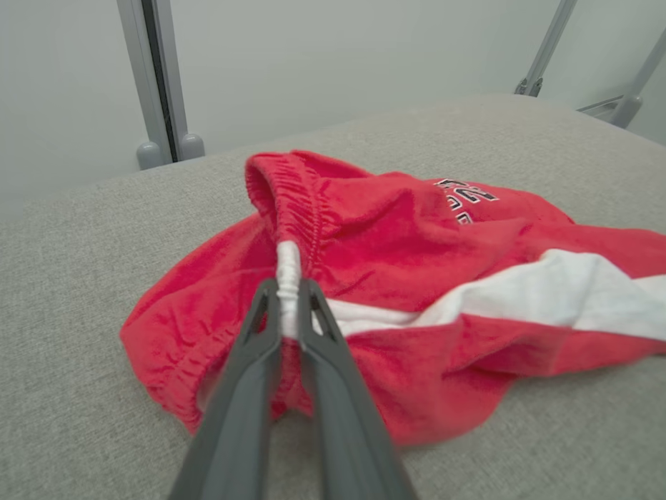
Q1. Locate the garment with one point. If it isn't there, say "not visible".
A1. column 411, row 277

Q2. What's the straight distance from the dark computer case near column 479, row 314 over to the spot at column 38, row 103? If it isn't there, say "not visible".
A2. not visible

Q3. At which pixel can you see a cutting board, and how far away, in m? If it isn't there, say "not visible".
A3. not visible

